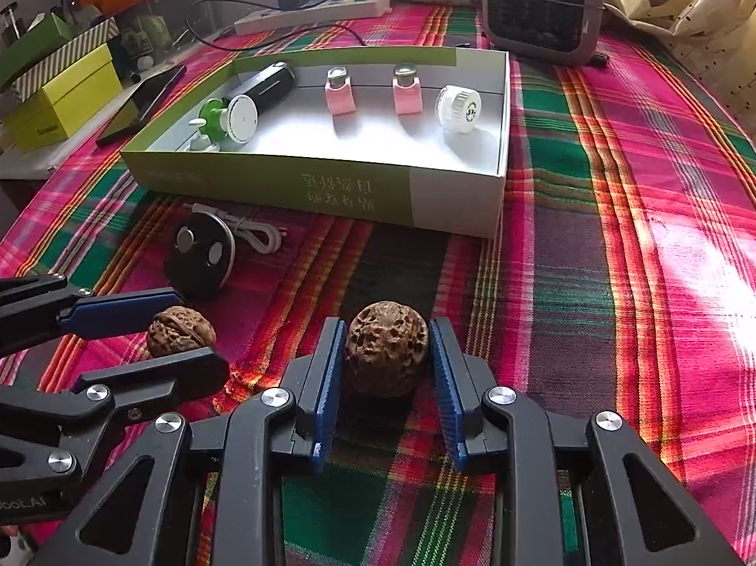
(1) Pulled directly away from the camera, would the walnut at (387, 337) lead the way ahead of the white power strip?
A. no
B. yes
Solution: A
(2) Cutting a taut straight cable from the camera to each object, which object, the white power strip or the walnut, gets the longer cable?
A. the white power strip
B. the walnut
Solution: A
